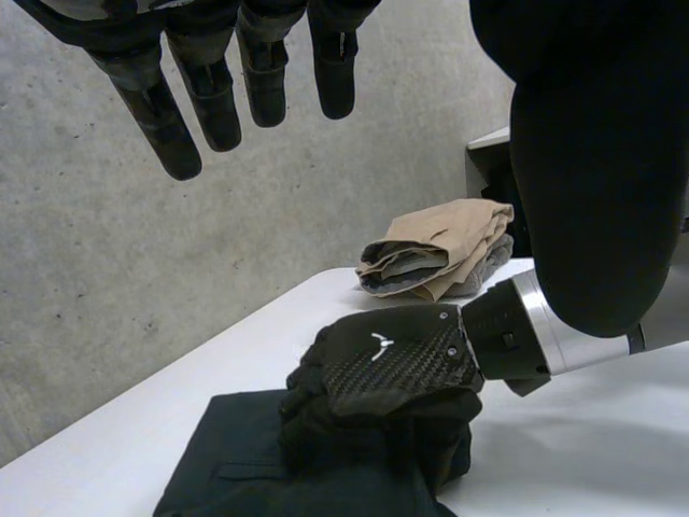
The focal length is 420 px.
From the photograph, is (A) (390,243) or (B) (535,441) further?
(A) (390,243)

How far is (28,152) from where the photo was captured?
0.582m

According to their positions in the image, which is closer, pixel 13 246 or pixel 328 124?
pixel 13 246

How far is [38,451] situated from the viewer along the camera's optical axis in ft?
1.844

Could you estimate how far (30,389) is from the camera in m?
0.576

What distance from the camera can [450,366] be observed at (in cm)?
25.8

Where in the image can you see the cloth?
[237, 463]

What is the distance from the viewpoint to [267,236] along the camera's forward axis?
0.909 meters

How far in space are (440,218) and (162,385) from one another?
1.644 ft

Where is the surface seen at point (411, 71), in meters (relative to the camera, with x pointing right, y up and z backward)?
(0.220, 0.634, -1.399)

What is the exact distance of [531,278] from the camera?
0.892 feet

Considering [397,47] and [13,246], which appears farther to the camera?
[397,47]

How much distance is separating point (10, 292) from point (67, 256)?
8.3cm

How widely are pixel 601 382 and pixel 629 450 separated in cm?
8.6

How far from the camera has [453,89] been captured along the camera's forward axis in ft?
5.409

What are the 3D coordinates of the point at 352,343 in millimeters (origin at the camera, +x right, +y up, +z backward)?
(5, -55, -290)

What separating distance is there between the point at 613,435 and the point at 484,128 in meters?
1.774

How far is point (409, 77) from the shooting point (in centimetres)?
138.6
